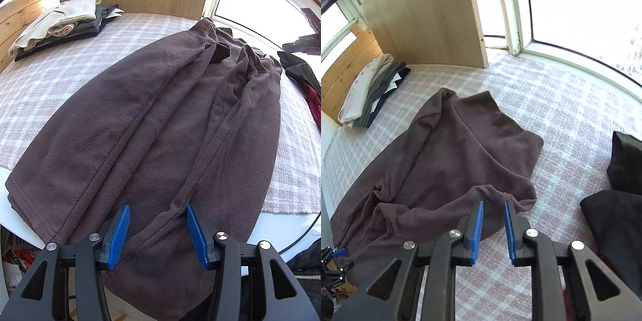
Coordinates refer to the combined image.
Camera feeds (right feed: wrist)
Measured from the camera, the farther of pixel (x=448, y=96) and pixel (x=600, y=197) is pixel (x=448, y=96).
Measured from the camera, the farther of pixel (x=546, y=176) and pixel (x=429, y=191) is pixel (x=429, y=191).
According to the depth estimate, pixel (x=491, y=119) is 24.0 centimetres from the camera.
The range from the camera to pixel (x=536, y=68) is 26.7 centimetres.
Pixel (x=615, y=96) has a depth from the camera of 20.4 centimetres.
